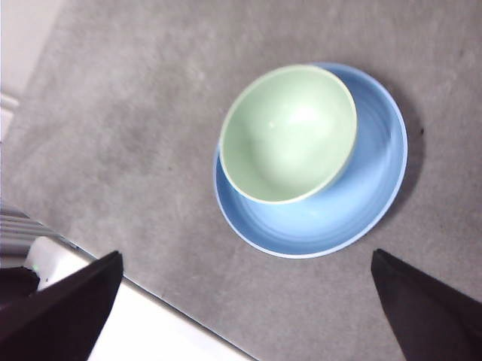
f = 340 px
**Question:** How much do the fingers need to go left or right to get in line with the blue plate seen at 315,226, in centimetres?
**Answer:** right by 6.6 cm

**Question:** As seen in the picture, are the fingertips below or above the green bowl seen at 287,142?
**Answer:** below

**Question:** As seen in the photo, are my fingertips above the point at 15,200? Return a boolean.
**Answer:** false

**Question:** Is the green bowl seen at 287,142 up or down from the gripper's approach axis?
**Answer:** down

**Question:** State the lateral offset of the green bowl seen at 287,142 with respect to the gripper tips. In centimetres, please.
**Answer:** right by 4.4 cm

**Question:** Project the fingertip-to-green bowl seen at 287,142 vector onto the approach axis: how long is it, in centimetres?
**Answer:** 25.7 cm

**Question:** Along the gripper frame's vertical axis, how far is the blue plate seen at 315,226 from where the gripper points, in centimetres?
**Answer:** down by 9.0 cm

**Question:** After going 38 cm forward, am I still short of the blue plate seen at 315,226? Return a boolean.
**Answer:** false

